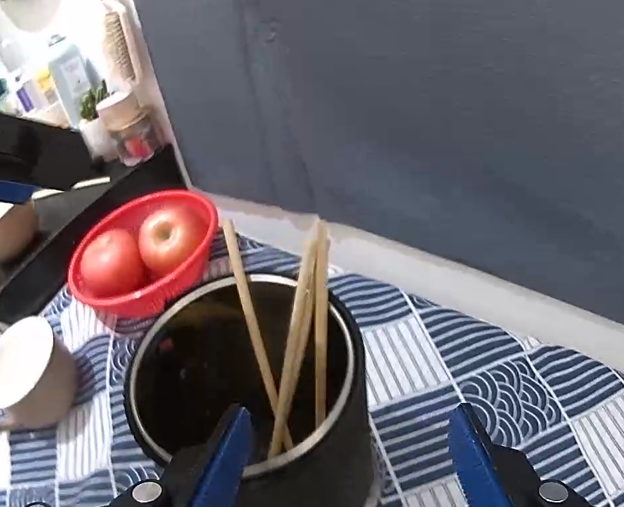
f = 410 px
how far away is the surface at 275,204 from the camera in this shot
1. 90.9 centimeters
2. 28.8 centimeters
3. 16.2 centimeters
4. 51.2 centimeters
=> 4. 51.2 centimeters
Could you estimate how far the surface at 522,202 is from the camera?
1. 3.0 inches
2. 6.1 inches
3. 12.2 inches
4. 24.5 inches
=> 3. 12.2 inches
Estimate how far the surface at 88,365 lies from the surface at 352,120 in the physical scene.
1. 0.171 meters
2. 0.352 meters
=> 2. 0.352 meters
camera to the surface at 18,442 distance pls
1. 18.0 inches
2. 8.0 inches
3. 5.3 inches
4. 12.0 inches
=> 4. 12.0 inches
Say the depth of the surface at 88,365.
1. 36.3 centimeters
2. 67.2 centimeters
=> 1. 36.3 centimeters
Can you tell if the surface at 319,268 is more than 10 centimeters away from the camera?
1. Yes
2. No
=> 1. Yes
